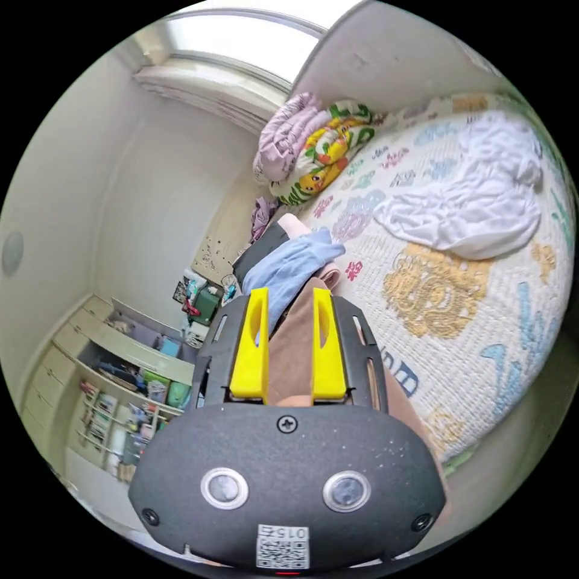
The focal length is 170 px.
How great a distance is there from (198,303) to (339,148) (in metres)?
2.514

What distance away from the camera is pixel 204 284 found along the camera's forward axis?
96.78 inches

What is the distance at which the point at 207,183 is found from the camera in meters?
1.946

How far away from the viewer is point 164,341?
9.145 feet

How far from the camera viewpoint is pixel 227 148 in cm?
177.3

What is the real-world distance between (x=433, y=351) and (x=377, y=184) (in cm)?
58.8

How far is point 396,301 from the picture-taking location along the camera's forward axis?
0.972 feet

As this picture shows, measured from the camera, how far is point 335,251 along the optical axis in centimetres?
41.9

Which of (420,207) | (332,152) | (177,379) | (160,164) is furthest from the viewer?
(177,379)

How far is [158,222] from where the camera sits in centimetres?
200.9

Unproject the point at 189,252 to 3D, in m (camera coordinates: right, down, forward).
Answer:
(-1.499, -0.627, 2.327)

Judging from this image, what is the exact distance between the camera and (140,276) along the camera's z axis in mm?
2255

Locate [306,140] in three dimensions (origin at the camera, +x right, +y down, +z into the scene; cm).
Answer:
(11.6, -92.5, 78.4)

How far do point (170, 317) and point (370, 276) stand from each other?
3.302m

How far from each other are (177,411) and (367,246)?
3.048 meters

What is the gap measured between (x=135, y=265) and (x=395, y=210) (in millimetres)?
3366

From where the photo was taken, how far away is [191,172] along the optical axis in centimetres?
181.4

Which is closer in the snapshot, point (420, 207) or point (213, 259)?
point (420, 207)

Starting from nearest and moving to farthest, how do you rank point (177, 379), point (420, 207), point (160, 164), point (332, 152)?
point (420, 207) → point (332, 152) → point (160, 164) → point (177, 379)

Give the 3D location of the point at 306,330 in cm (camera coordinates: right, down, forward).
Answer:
(3.9, 7.6, 34.3)

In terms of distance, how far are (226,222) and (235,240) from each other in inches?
11.72

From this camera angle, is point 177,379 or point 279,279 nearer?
point 279,279

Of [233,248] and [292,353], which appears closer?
[292,353]
